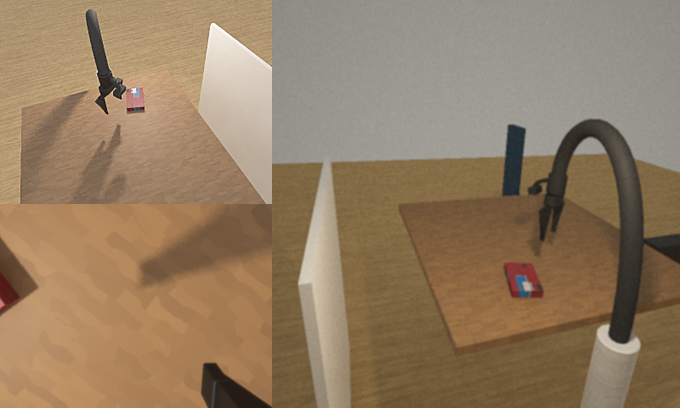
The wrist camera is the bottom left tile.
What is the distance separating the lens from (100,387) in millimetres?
233

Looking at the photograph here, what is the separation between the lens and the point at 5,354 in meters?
0.23

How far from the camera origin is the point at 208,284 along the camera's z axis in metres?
0.21

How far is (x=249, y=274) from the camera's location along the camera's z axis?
20.9 cm

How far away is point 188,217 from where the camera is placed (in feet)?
0.66

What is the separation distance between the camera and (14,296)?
20.9 cm

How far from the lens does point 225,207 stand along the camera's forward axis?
198mm

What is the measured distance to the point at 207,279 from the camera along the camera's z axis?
21.0 cm

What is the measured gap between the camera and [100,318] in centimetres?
21.9
